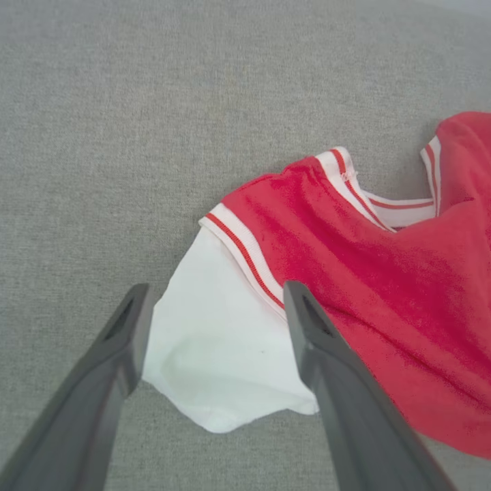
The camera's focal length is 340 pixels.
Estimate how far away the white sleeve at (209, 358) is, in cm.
17.5
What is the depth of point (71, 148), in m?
0.218
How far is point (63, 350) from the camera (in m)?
0.184
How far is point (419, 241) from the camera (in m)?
0.170
